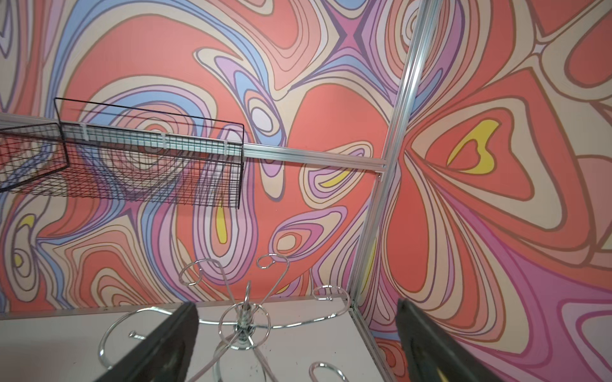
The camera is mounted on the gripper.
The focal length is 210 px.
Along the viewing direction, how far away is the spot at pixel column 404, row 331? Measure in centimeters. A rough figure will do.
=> 9
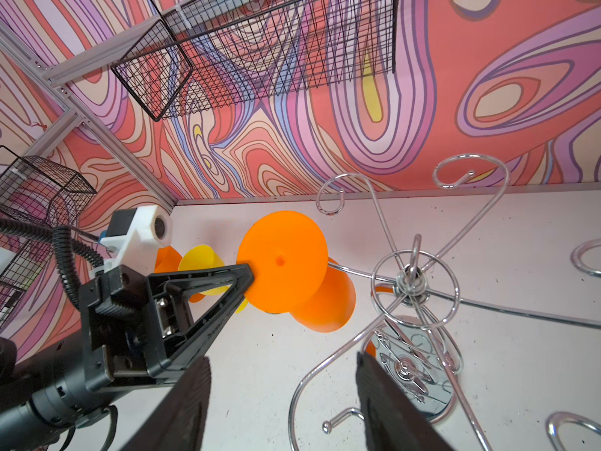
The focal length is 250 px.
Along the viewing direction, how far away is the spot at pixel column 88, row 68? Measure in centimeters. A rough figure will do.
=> 52
